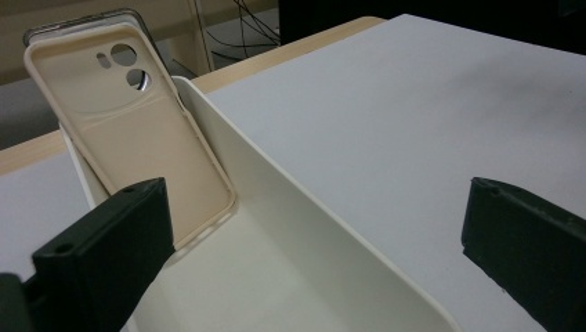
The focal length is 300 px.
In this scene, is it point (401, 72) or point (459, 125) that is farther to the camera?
point (401, 72)

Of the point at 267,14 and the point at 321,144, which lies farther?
the point at 267,14

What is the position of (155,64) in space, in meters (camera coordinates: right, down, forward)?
(-0.111, -0.083, 0.242)

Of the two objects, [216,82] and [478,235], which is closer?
[478,235]

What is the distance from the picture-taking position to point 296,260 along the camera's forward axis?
0.700 ft

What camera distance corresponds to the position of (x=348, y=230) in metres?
0.140

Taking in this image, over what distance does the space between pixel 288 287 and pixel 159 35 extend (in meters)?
1.651

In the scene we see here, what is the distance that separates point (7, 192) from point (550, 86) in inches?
26.12

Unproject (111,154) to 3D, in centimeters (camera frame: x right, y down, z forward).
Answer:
(-13.3, -0.9, 21.8)

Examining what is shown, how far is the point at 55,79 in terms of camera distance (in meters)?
0.204

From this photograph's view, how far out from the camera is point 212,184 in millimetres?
258

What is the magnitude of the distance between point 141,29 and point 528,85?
480 mm

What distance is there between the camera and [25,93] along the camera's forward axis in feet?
6.126

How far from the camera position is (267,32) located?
1.952 meters

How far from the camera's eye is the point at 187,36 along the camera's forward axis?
1.730m

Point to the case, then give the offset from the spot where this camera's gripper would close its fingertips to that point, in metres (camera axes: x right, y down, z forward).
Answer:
(130, 139), offset (-0.133, -0.028, 0.113)

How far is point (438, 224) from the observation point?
252 millimetres

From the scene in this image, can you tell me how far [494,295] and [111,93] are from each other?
1.025 feet
